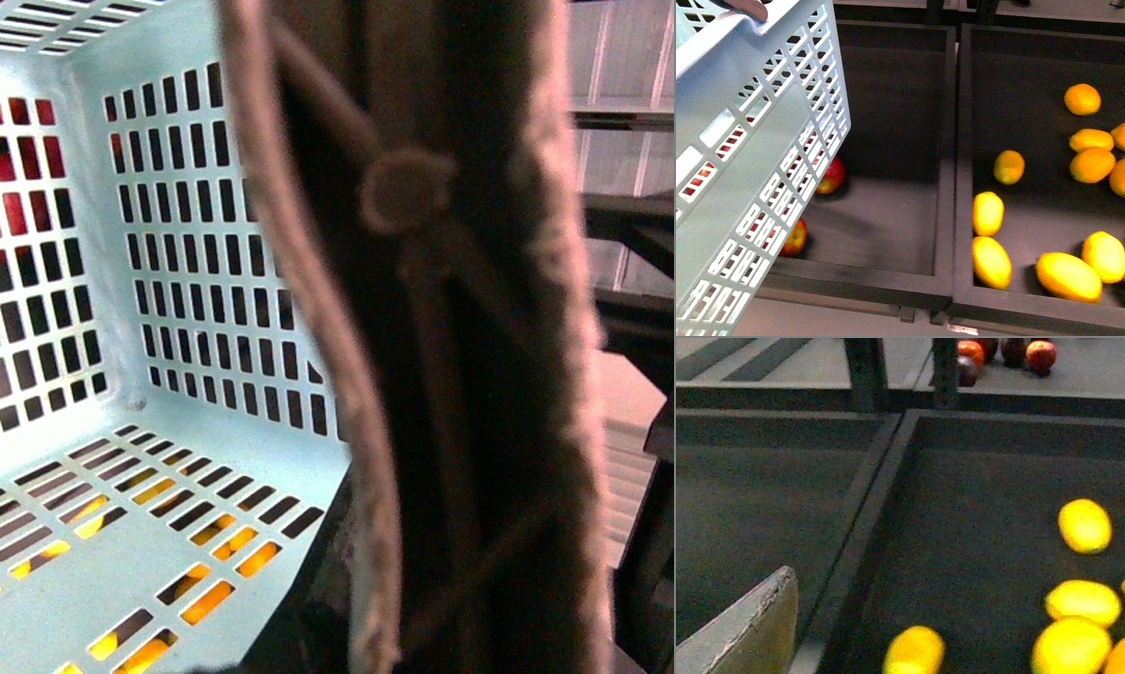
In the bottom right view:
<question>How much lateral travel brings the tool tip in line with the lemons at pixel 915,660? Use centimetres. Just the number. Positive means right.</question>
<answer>-5.2</answer>
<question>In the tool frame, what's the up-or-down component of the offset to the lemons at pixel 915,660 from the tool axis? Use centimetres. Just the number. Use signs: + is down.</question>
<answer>+35.3</answer>
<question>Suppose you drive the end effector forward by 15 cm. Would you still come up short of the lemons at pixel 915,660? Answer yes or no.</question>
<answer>yes</answer>
